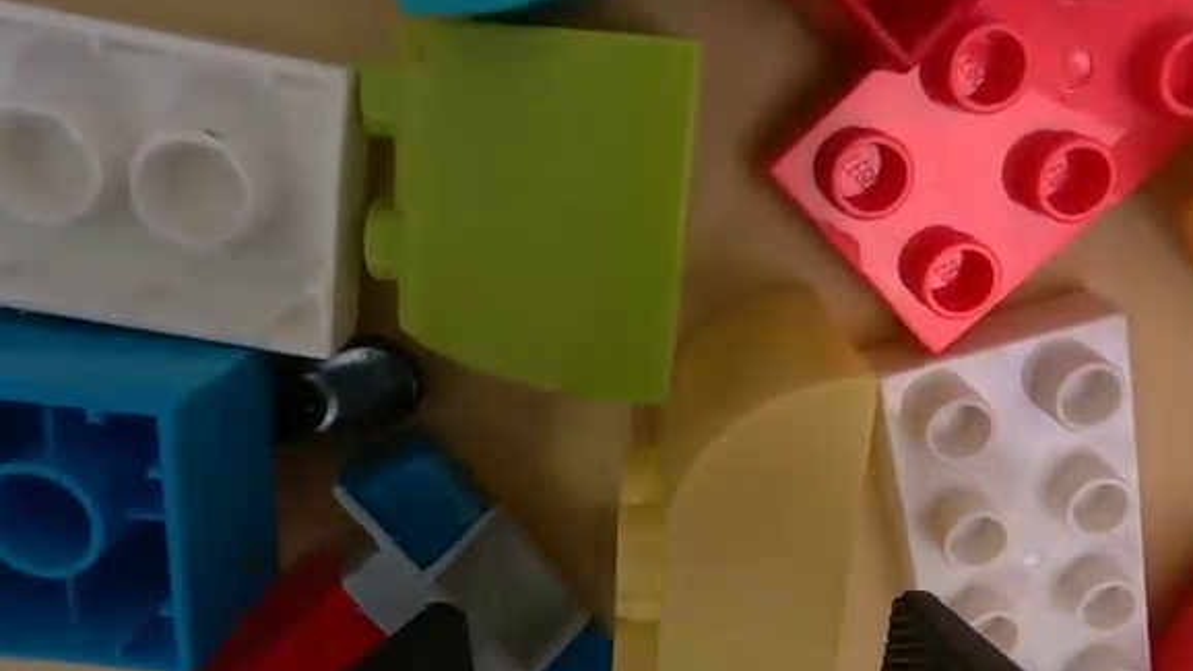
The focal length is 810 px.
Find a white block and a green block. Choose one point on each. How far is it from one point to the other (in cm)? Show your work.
White block: pixel (1022, 510), depth: about 10.8 cm
Green block: pixel (547, 209), depth: about 7.3 cm
Gap in the image plane: about 6.7 cm
Depth gap = 10.8 - 7.3 = 3.5 cm
Total distance = sqrt(gap in the image plane^2 + depth gap^2) = sqrt(6.7^2 + 3.5^2) = 7.6 cm
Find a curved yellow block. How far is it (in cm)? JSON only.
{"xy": [764, 539], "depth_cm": 8.1}
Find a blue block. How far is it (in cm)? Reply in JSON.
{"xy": [124, 510], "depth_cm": 8.4}
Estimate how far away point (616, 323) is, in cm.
7.4
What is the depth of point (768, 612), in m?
0.084
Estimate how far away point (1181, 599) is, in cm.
12.6
